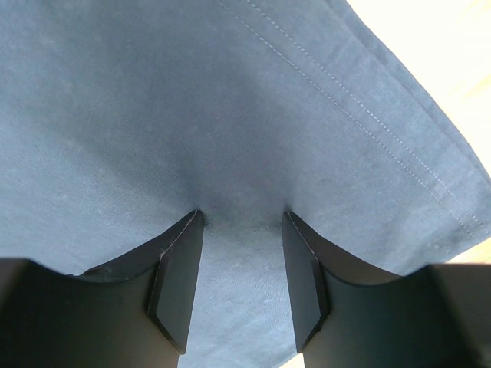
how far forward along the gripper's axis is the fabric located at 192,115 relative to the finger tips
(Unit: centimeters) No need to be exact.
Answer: Approx. 2 cm.
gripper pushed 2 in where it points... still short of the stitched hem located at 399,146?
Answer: No.
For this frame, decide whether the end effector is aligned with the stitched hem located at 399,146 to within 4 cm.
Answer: No.
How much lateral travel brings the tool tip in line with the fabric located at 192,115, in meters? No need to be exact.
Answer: Left: 0.02 m.
